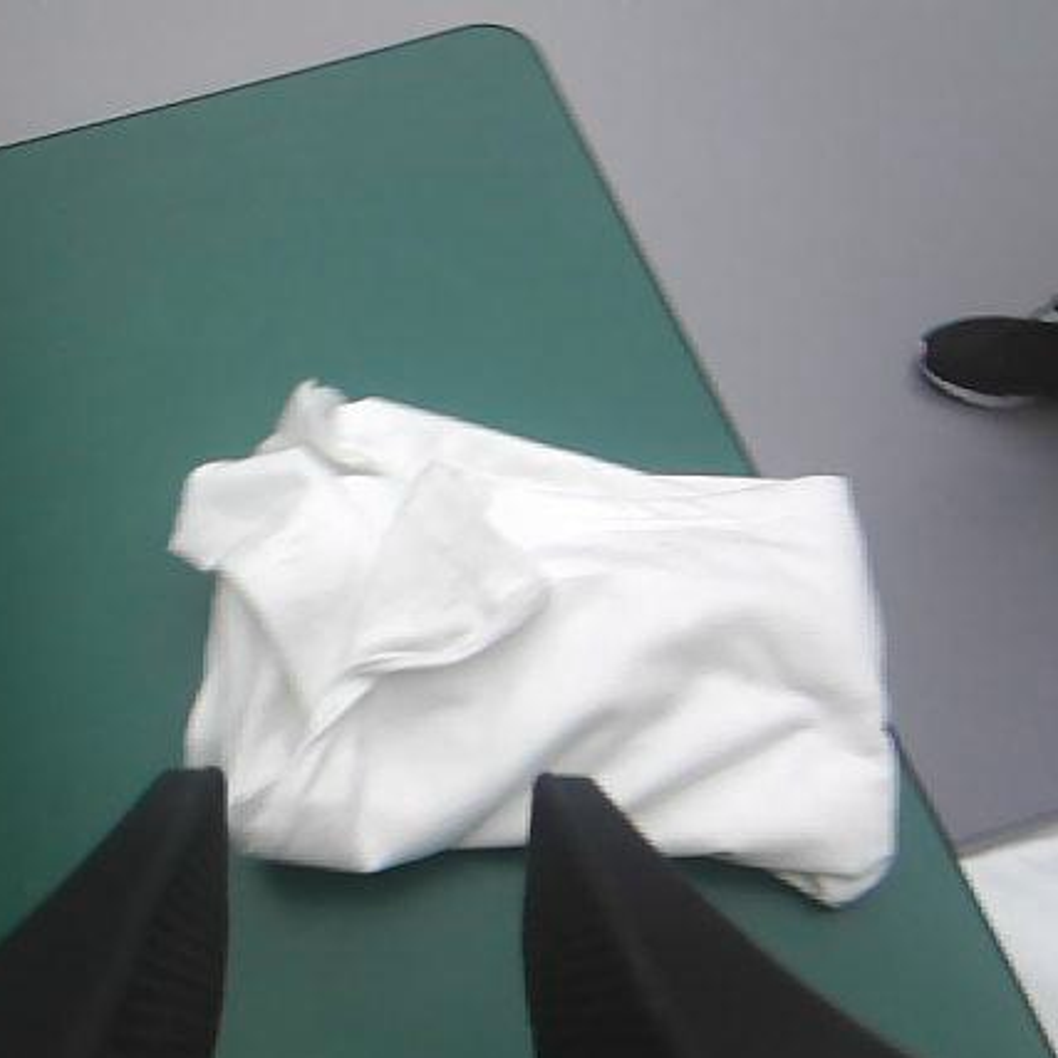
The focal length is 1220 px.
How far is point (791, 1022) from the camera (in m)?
0.077
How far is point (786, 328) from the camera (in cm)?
69.6
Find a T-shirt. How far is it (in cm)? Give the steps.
Position in the image: (563, 672)
Endpoints: (209, 619), (884, 665)
Size in pixels = √((884 - 209)² + (665 - 619)²) = 677 px
Actual size ≈ 26.7 cm
Distance = focal length × actual size / size in pixels = 1220 × 26.7 / 677 = 48.1 cm
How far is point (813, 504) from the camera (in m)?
0.508
